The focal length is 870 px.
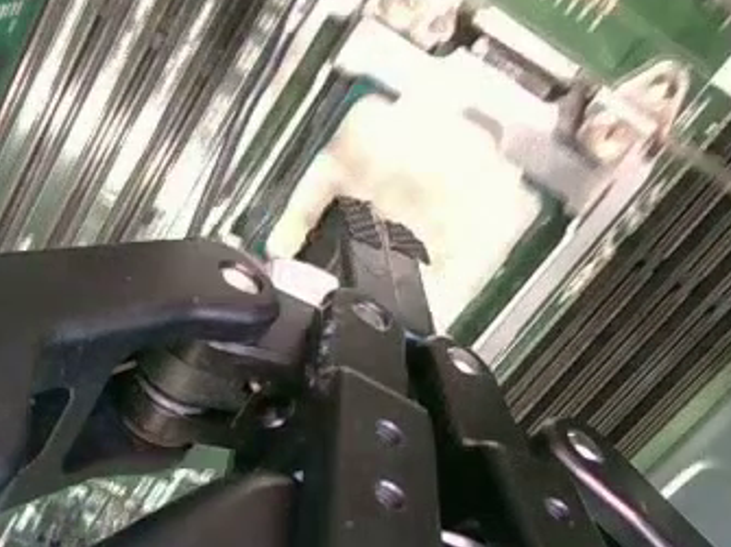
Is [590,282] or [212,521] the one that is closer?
[212,521]

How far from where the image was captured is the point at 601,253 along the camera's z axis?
0.604 ft

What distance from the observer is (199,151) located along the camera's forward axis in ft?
0.549

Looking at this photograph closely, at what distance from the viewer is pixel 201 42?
158mm

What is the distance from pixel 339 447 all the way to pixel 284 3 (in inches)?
3.85

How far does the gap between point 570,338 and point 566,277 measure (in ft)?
0.050

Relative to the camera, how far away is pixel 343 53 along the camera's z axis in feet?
0.511

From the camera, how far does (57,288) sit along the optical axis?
89mm

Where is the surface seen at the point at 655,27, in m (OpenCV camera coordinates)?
(0.053, -0.045, 0.164)

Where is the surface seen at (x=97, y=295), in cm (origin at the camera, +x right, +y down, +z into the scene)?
(-2.9, 0.2, 9.2)

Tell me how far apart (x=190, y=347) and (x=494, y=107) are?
0.278ft

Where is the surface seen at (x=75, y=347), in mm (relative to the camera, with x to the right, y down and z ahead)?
(-29, 7, 85)

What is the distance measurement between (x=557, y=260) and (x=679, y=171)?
2.9cm

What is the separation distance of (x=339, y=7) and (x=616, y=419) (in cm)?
11.3

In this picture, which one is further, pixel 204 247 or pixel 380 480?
pixel 204 247

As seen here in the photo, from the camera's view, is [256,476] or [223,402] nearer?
[256,476]

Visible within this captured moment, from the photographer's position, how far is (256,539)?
0.077 metres

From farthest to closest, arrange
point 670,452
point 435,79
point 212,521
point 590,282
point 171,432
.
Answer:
point 670,452 > point 590,282 > point 435,79 > point 171,432 > point 212,521

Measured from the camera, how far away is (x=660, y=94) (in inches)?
6.71

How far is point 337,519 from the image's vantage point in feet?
0.245

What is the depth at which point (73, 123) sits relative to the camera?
0.162 meters

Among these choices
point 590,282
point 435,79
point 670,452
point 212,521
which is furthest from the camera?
point 670,452

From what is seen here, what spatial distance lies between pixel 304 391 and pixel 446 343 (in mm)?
32
